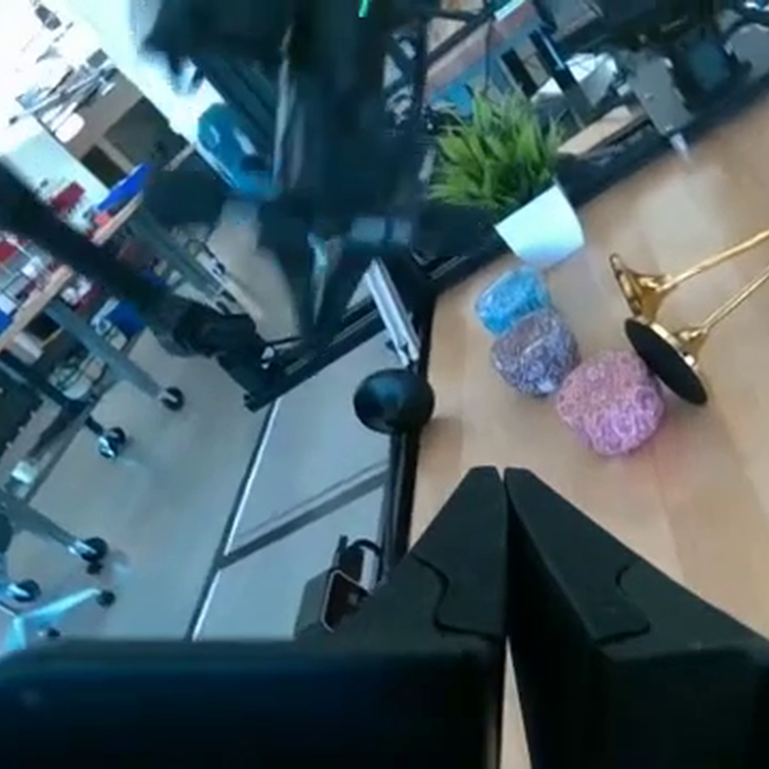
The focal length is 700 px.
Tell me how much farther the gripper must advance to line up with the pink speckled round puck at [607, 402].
I'd say 28.2cm.
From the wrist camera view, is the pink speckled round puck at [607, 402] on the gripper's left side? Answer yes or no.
No.
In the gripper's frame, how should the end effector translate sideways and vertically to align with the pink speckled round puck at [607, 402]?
Go 8.7cm to the right and 10.1cm down.
